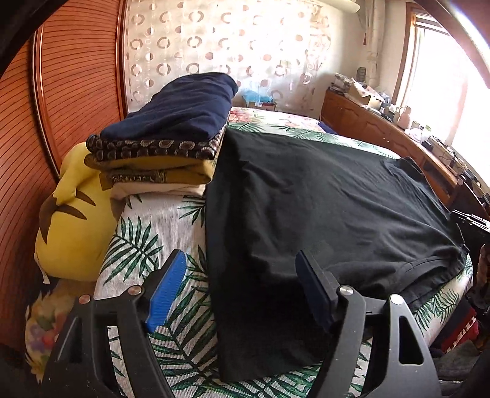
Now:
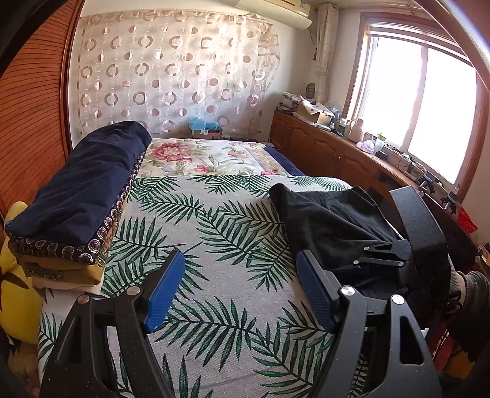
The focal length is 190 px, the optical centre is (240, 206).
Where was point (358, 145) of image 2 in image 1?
[406, 132]
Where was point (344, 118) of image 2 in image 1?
[394, 104]
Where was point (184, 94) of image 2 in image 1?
[238, 67]
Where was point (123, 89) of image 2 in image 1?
[176, 60]
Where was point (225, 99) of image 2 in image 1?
[279, 75]
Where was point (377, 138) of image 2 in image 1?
[424, 128]
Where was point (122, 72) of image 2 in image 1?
[174, 44]
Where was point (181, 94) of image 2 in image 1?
[235, 67]
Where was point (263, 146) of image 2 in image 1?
[317, 122]
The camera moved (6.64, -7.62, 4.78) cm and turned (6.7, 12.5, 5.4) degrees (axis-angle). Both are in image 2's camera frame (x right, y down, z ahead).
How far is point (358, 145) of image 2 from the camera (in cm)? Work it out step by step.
In image 1: (406, 132)
Lens distortion: too large to triangulate
Depth by eye ≈ 124.2 cm
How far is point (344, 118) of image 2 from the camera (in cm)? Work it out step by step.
In image 1: (394, 104)
Lens distortion: too large to triangulate
Depth by eye ≈ 158.8 cm
